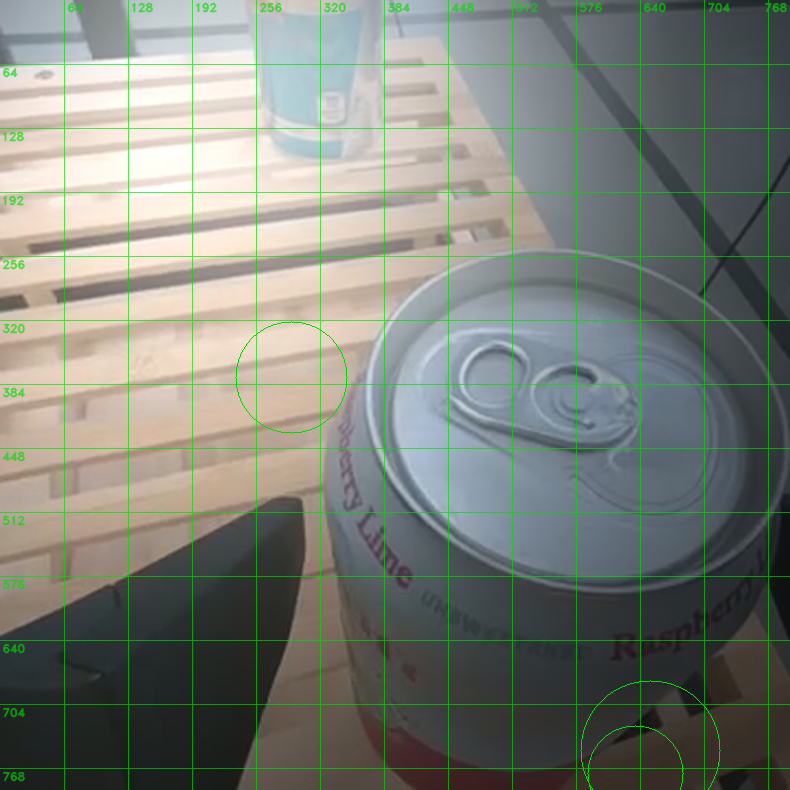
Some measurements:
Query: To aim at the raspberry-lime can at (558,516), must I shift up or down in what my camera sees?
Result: Go up.
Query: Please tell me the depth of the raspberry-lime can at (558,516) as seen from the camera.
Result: Maybe 7.7 centimeters.
